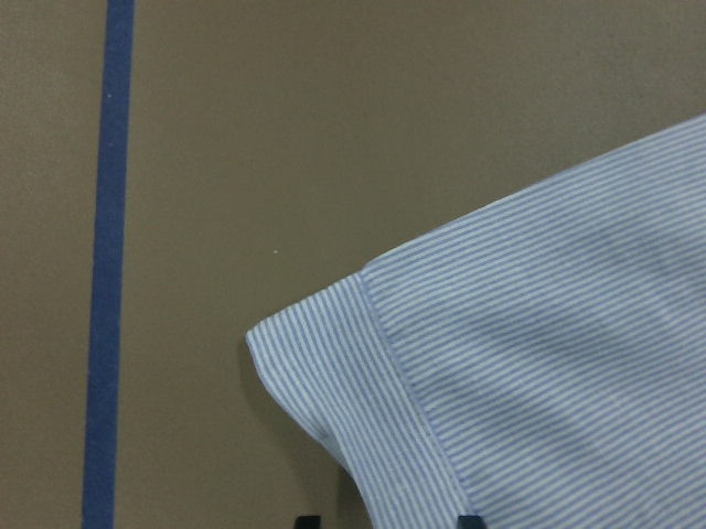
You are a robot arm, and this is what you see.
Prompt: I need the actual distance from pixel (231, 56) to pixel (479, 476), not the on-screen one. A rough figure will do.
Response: 7 in

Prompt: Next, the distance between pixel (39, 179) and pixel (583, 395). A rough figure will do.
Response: 8 in

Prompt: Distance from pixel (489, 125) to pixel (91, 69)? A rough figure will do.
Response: 6 in

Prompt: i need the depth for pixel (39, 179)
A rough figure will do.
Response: 7 in

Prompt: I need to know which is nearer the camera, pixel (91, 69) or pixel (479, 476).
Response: pixel (479, 476)

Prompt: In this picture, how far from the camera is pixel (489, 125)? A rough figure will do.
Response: 8 in

